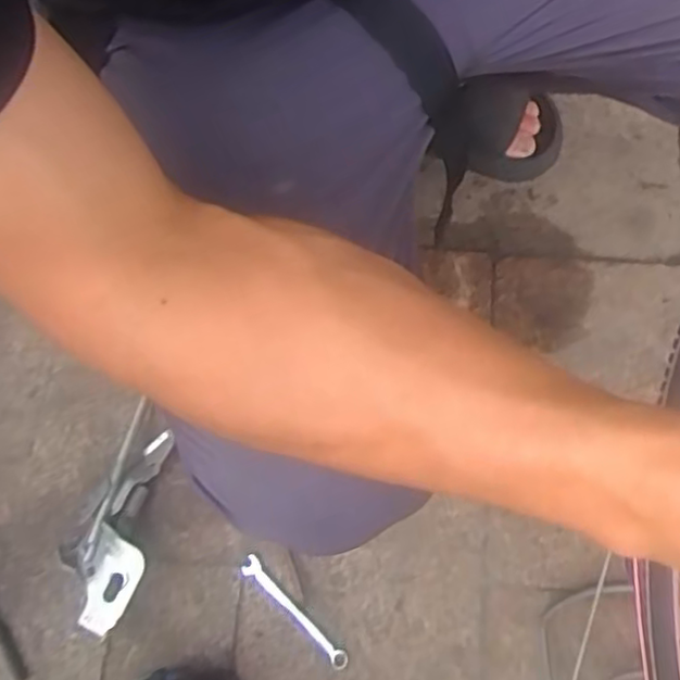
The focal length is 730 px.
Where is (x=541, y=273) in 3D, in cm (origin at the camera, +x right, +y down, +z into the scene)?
(19.0, -6.3, 67.3)

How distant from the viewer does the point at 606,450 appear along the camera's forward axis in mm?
233

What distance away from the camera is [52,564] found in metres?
0.612

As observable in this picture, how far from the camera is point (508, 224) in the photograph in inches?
27.15

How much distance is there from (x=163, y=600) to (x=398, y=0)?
1.564ft

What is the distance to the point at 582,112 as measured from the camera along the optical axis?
2.335 ft

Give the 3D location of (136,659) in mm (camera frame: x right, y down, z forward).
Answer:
(-153, 242, 597)

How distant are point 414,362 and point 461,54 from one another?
0.220m

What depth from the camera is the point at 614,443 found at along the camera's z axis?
23.3cm

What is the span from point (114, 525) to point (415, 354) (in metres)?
0.430

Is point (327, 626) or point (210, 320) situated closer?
point (210, 320)

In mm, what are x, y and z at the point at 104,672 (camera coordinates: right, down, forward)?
(-175, 250, 596)

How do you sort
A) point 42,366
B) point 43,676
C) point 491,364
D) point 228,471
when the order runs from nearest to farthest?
point 491,364 < point 228,471 < point 43,676 < point 42,366

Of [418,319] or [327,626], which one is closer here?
[418,319]

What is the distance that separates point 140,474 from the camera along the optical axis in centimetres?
63.1

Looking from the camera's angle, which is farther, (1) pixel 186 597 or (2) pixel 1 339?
(2) pixel 1 339

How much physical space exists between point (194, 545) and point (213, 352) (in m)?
0.406

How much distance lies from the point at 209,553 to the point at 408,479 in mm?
394

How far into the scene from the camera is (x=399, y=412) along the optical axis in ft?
0.829

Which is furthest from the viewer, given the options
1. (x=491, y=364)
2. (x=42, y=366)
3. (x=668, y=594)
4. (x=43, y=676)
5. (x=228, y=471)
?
(x=42, y=366)

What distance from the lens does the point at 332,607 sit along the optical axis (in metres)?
0.605

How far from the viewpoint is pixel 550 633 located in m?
0.576

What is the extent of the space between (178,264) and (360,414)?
8.3 cm
